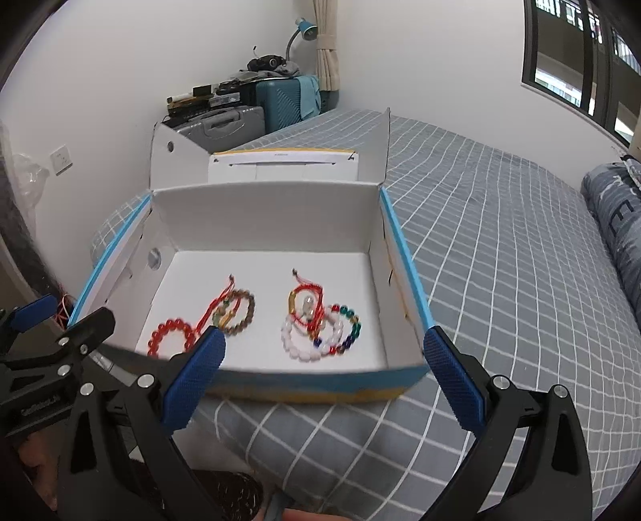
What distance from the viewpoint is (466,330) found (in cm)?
27.8

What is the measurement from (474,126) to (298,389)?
4.137 feet

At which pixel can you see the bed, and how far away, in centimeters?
(501, 241), 45.2 centimeters

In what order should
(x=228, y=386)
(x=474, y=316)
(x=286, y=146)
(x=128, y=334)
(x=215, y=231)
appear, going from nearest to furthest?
(x=228, y=386), (x=128, y=334), (x=474, y=316), (x=215, y=231), (x=286, y=146)

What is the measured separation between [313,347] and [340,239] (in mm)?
164

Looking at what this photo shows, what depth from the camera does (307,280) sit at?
33.6 cm

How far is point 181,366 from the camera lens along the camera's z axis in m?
0.07

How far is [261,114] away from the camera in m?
0.91

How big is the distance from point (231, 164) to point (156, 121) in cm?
65.8

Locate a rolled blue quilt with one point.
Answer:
[617, 225]

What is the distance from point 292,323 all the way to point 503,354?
0.28 m

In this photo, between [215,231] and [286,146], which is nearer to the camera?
[215,231]

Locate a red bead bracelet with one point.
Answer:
(170, 337)

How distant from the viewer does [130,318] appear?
23.8 centimetres

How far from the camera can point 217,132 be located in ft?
2.55

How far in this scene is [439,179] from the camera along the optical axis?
673 mm

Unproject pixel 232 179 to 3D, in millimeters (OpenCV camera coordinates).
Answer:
(-213, -182, 501)

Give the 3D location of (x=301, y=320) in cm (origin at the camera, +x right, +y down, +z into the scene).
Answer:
(-3.1, 7.1, 28.7)

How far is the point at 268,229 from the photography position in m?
0.34

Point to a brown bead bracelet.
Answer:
[240, 313]

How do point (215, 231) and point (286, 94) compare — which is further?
point (286, 94)
